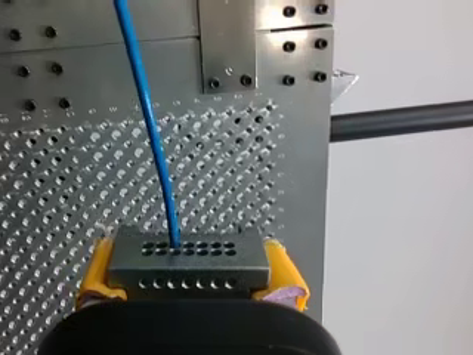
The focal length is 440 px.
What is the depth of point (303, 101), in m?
0.432
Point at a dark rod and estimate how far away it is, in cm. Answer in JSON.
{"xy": [457, 114], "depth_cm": 48.4}
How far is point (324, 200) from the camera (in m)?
0.472
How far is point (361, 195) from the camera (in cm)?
51.1
